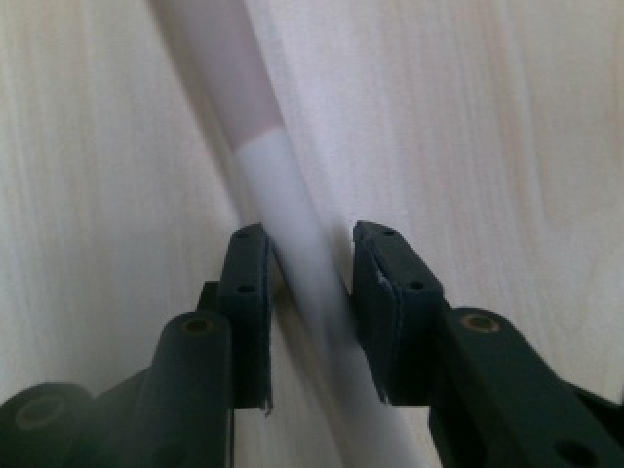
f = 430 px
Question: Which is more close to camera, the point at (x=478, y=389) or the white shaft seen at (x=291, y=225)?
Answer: The point at (x=478, y=389) is nearer the lens.

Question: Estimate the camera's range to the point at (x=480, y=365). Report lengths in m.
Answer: About 0.061 m from the camera.

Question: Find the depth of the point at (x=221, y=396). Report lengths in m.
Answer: Somewhere near 0.054 m.

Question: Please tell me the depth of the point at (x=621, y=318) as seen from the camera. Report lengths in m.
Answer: Roughly 0.135 m.

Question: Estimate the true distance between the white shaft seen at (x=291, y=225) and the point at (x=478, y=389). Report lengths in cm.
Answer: Looks like 4.9 cm.

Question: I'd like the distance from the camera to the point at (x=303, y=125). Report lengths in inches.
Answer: 4.7 in from the camera.

